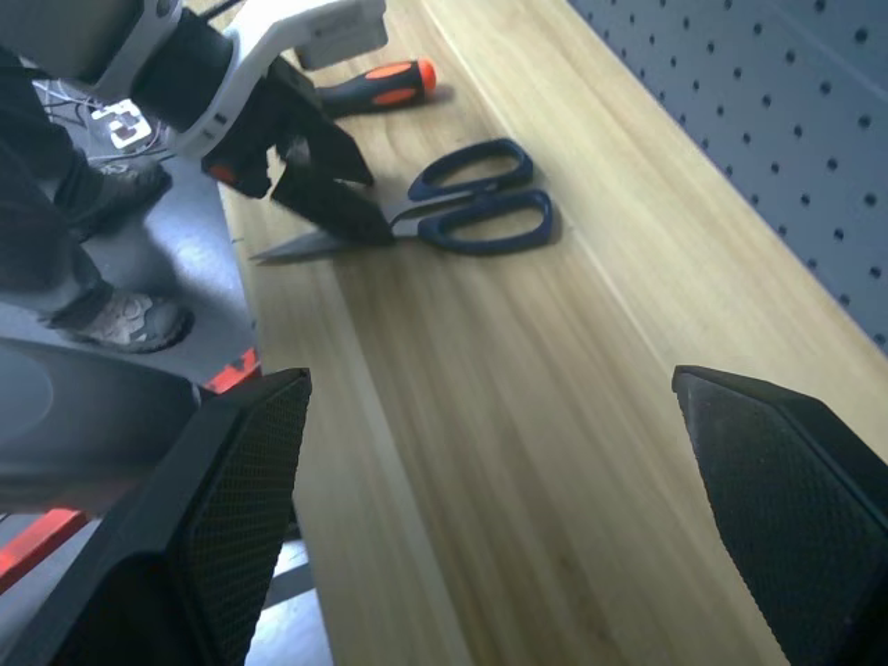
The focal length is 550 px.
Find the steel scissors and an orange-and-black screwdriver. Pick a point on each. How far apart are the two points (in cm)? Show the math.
Steel scissors: pixel (433, 211), depth ≈ 33.2 cm
Orange-and-black screwdriver: pixel (403, 83), depth ≈ 36.5 cm
Offset in the image plane ≈ 9.6 cm
Depth offset = 36.5 − 33.2 = 3.3 cm
Total distance = √(offset in the image plane² + depth offset²) = √(9.6² + 3.3²) = 10.2 cm
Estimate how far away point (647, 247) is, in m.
0.31
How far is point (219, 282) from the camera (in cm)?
110.3
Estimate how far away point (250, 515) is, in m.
0.07
